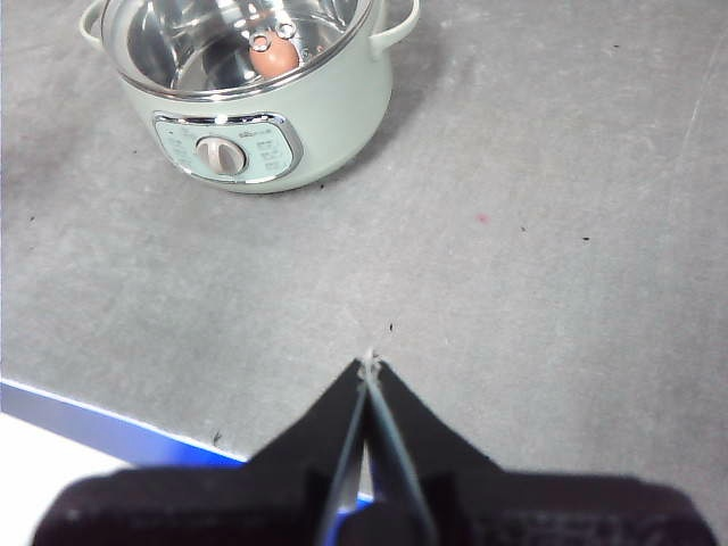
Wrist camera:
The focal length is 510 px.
Please estimate how far point (242, 448) lies from point (629, 61). Measure in mm. -> About 524 millimetres.
Find the difference in distance from the camera, point (432, 89) versus point (521, 266). Measure in mm. -> About 107 millimetres.
From this vantage point, how far off is point (629, 61)? Measure in mm. -> About 530 millimetres.
What's the depth of point (242, 448) in this frame? Measure in mm. -> About 395 millimetres.
